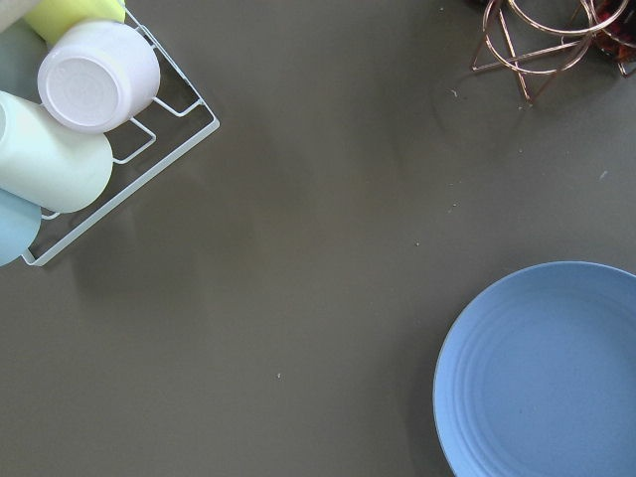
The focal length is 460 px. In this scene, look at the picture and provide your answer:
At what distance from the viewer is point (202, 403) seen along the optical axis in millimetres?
424

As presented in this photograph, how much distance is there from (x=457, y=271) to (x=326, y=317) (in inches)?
4.94

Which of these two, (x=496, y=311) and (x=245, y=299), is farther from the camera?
(x=245, y=299)

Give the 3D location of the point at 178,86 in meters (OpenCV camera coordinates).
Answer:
(-0.140, -0.154, 0.461)

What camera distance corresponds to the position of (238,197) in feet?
1.46

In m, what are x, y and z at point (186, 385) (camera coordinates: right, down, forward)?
(-0.122, 0.133, 0.428)

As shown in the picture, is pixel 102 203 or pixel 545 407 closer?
pixel 545 407

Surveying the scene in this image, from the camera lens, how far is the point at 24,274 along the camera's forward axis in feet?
1.50

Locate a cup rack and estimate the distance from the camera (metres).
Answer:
(149, 169), 0.455 metres

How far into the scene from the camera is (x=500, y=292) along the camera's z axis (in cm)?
39.4

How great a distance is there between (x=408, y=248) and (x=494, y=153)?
11.8 centimetres

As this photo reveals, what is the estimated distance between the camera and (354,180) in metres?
0.43

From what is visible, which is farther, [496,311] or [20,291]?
[20,291]

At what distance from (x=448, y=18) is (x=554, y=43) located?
0.10 metres

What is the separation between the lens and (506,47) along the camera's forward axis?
0.44m

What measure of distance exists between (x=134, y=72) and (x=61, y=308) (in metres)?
0.26

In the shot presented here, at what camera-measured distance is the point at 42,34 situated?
0.34 meters

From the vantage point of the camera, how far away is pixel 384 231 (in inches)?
16.79
